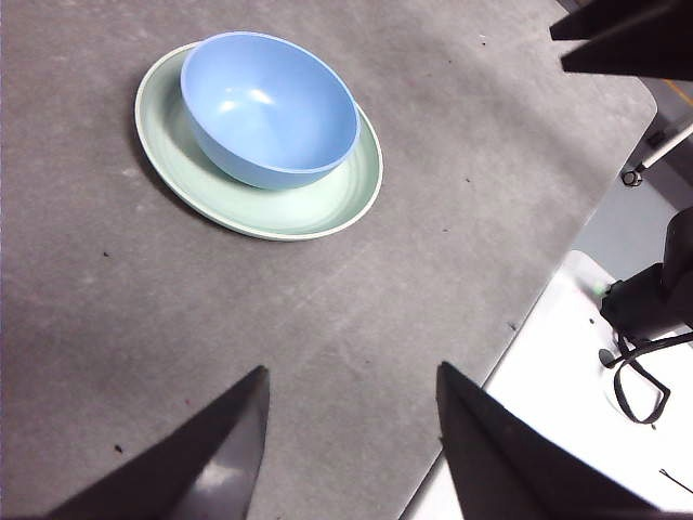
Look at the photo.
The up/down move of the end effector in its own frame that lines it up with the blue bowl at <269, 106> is 1.8 inches up.
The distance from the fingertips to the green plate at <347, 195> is 12.5 inches.
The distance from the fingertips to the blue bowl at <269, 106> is 14.4 inches.
